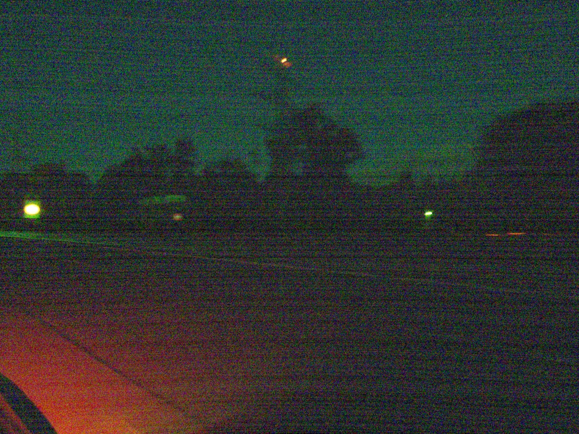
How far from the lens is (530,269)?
7824mm

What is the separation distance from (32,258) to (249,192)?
178 feet

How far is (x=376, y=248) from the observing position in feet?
34.4

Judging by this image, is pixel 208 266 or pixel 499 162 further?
pixel 499 162

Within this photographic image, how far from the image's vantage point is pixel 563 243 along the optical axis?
25.4 feet

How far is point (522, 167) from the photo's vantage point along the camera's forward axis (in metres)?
49.4

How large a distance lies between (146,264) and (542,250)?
38.8ft

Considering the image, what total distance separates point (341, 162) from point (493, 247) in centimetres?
6738

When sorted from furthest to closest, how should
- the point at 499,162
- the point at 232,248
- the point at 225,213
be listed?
the point at 225,213 > the point at 499,162 > the point at 232,248

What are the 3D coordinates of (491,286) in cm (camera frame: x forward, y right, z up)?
(758, 431, -145)

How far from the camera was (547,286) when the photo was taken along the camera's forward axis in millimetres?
7304

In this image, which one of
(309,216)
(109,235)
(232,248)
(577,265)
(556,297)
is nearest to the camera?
(556,297)

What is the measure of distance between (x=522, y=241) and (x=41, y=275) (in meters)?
12.8

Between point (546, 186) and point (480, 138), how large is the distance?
1925cm

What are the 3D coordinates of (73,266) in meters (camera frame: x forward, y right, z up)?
(13.07, -7.65, -1.68)

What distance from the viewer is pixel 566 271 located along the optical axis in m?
7.36

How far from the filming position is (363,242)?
10.8m

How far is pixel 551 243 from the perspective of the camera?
7.85m

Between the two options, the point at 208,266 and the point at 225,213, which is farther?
the point at 225,213

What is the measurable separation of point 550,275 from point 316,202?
6166 cm

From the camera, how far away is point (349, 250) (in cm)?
1120

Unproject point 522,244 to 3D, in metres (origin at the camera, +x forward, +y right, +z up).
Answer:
(8.16, 5.38, -0.61)

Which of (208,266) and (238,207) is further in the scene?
(238,207)
